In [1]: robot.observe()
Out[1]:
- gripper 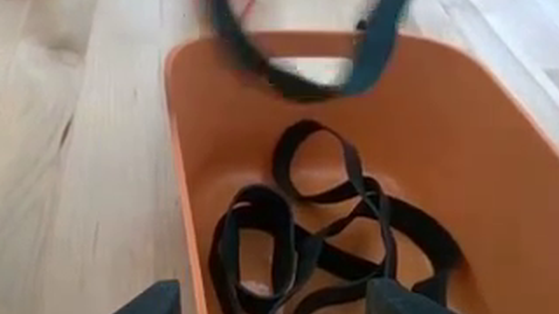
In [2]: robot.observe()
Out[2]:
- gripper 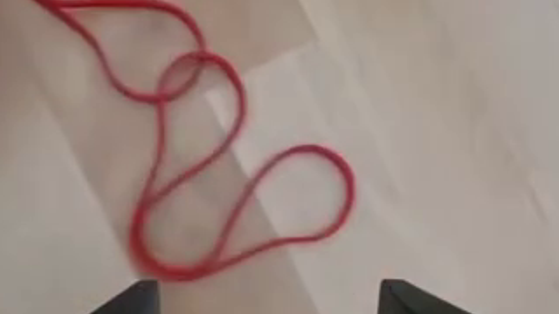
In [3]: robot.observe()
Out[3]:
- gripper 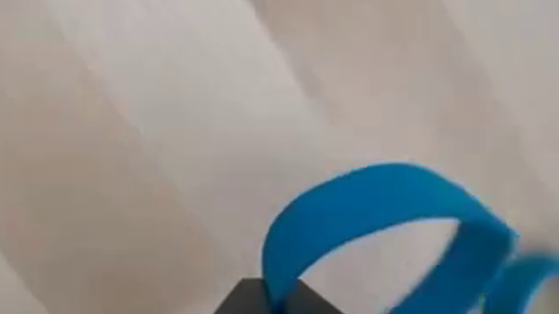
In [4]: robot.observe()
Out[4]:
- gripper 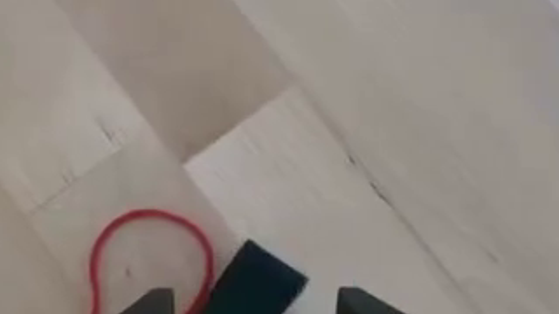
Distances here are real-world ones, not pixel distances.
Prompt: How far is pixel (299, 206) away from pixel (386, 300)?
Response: 9cm

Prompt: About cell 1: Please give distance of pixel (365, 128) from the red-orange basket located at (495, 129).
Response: 7cm

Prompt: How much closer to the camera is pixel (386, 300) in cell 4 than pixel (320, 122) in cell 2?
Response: 11cm

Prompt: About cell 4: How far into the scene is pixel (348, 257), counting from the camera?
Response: 18cm

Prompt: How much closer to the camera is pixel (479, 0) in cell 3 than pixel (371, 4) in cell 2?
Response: 4cm

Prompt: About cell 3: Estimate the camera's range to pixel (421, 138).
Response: 17cm

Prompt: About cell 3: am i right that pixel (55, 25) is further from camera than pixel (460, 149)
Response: no

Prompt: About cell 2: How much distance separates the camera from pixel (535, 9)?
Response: 24cm

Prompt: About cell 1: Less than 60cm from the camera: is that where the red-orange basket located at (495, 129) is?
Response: yes

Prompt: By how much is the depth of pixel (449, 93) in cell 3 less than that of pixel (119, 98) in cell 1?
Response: 16cm

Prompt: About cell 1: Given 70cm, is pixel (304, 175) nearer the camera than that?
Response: yes

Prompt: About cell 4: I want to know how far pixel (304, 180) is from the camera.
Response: 18cm

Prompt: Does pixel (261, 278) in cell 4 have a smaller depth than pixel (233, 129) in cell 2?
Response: yes

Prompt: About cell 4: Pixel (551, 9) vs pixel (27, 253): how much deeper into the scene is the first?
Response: 5cm

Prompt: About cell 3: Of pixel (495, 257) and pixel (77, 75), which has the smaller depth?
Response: pixel (77, 75)

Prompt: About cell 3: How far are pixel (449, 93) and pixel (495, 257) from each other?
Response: 5cm

